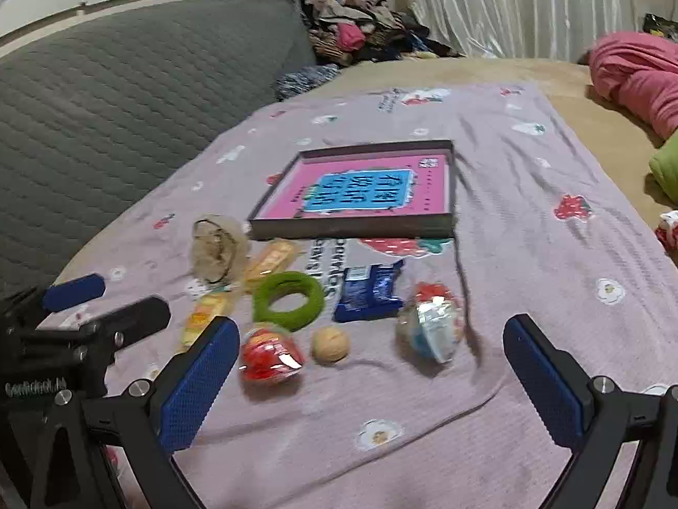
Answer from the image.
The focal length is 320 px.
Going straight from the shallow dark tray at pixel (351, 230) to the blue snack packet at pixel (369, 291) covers 5.4 inches.
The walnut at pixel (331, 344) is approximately 1.4 inches in width.
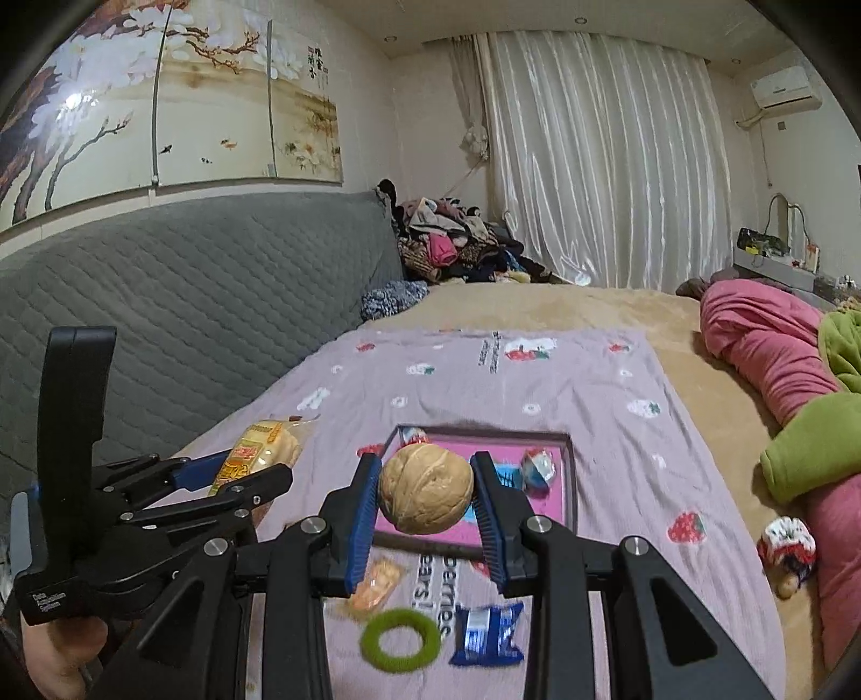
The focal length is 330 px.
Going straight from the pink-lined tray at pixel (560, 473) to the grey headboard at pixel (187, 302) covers 35.0 inches.
